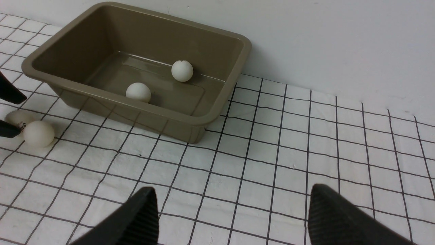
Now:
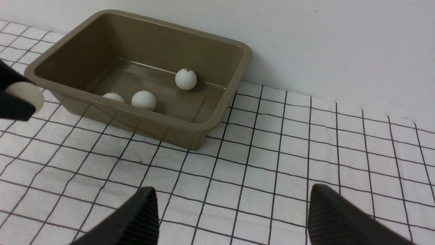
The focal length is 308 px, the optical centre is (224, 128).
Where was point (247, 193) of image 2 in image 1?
[246, 186]
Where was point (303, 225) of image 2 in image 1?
[303, 218]
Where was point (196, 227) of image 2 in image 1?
[196, 220]
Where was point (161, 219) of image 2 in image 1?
[160, 212]
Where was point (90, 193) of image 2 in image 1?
[89, 186]
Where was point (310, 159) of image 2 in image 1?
[310, 152]
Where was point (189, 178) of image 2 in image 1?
[188, 171]
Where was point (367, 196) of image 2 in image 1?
[367, 189]
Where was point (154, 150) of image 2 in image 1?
[153, 143]
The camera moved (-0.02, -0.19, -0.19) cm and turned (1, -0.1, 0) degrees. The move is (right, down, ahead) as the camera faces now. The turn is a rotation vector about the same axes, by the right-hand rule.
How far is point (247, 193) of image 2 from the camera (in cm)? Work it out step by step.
Match in image 1: (246, 186)
Lens distortion: small
Corrected for the turn = (246, 186) rotated by (-1, 0.1, 0) degrees = (247, 192)
Parallax in y = 192 − 193 = -1 px, too small to triangulate
Depth ≈ 45.3 cm
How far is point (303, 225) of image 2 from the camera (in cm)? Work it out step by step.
Match in image 1: (303, 218)
Lens distortion: small
Corrected for the turn = (303, 218) rotated by (-1, 0.1, 0) degrees = (304, 224)
Parallax in x = 304 − 303 = 1 px, too small to triangulate
Depth ≈ 42.6 cm
